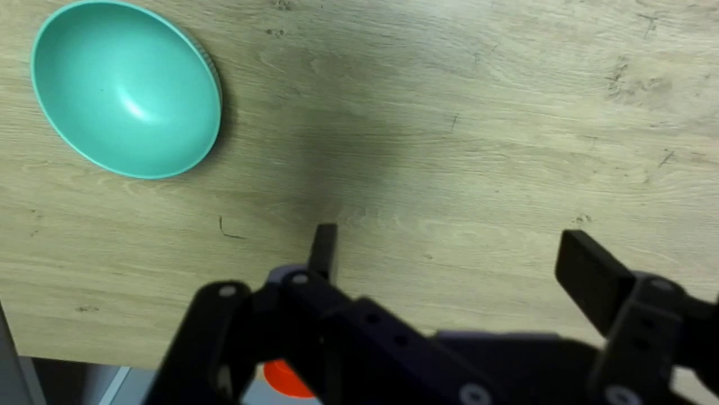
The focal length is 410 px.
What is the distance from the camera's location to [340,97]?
41.7 centimetres

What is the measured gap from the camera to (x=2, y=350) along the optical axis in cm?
58.5

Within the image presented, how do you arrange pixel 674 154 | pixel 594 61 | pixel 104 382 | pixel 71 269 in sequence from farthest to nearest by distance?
pixel 104 382 → pixel 71 269 → pixel 674 154 → pixel 594 61

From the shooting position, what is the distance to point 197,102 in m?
0.414

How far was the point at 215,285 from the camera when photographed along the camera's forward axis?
0.108 m

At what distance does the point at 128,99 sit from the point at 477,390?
1.468 ft

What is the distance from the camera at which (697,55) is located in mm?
401

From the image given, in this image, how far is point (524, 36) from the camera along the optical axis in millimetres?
390

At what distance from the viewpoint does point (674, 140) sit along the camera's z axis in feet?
1.461

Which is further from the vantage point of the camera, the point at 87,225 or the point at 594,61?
the point at 87,225

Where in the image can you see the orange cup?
(285,381)

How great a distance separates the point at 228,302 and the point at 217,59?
35.3 centimetres

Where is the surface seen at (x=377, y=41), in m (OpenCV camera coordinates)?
(0.015, -0.154, 0.391)

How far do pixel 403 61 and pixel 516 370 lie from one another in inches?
14.14

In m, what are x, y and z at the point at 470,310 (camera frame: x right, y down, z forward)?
(0.149, 0.148, 0.569)

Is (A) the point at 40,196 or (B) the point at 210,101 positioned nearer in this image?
(B) the point at 210,101

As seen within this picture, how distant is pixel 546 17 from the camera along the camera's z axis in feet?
1.253

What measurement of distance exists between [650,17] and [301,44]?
1.070ft
